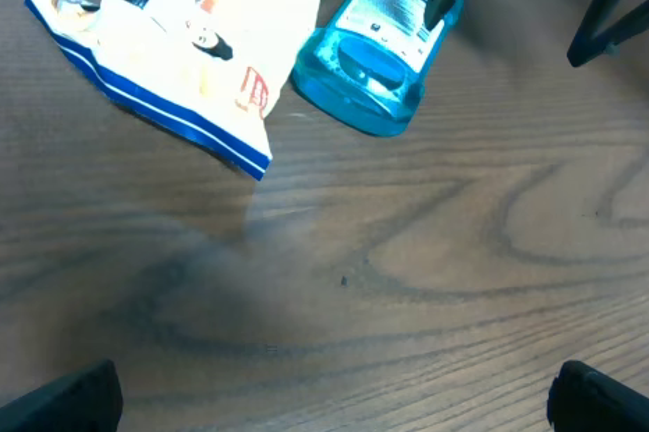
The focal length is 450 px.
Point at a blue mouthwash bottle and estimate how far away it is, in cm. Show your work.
Pixel: (365, 56)
Edge pixels: (332, 21), (428, 69)
Apparent size = √((428 - 332)² + (69 - 21)²) = 107 px
Real size ≈ 6.4 cm
Distance = focal length × real size / apparent size = 450 × 6.4 / 107 = 26.9 cm
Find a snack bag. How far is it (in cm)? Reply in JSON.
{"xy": [185, 43], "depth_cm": 20.5}
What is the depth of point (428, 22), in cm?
24.9
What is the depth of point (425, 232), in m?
0.265
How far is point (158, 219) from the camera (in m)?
0.221
